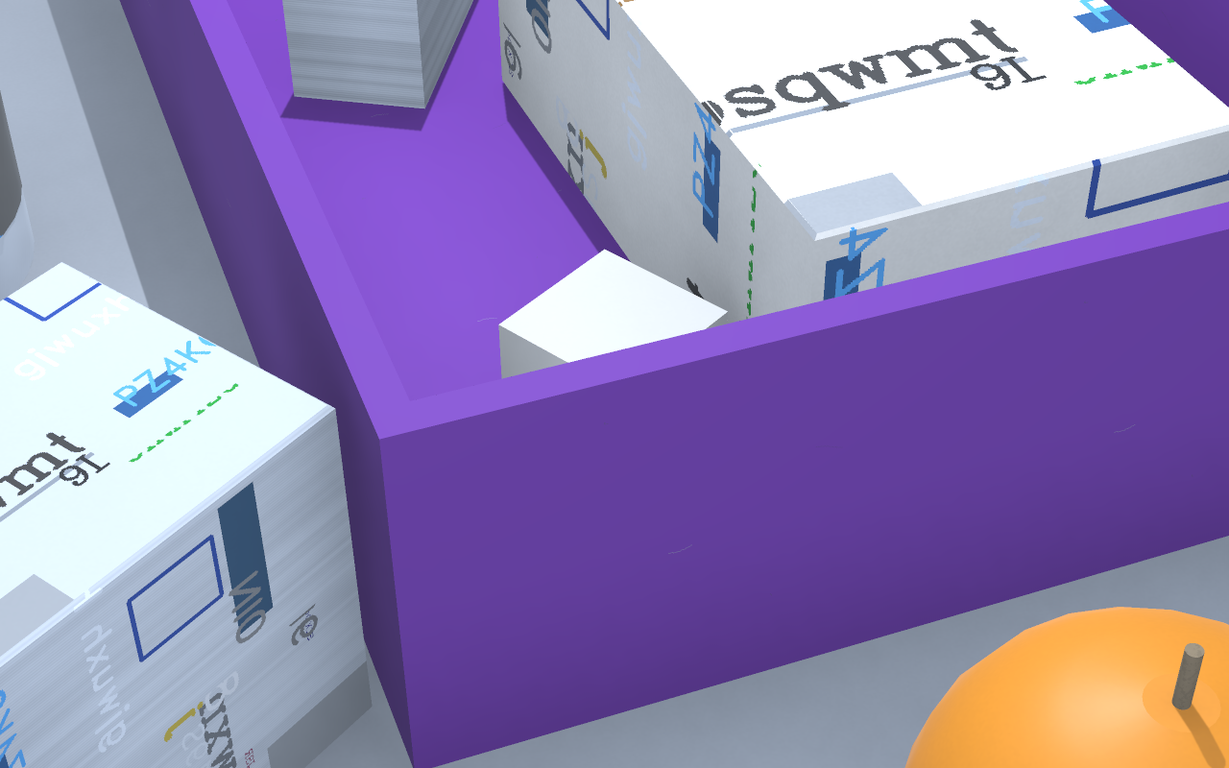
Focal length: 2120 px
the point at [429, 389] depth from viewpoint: 42.4cm
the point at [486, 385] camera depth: 31.4cm
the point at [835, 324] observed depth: 32.4cm
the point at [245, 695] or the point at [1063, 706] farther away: The point at [245, 695]
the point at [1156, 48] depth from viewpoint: 40.3cm
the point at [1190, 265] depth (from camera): 34.4cm
